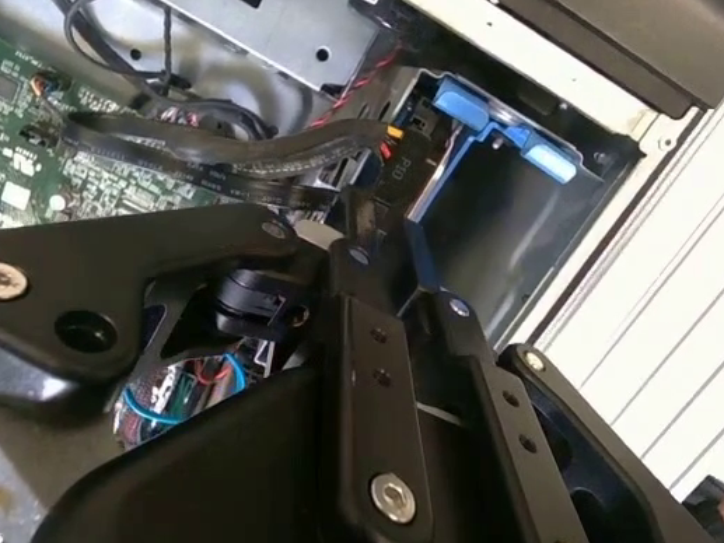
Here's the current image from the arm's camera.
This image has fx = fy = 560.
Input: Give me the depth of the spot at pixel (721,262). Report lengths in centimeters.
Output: Roughly 35.0 cm
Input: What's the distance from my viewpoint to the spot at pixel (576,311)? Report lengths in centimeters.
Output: Roughly 35.9 cm
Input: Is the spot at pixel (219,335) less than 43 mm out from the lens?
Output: No
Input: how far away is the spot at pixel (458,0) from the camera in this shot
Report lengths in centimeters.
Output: Roughly 14.1 cm
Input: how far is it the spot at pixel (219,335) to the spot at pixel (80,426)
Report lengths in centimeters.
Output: Roughly 3.9 cm
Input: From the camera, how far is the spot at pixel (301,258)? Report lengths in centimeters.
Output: Roughly 11.6 cm
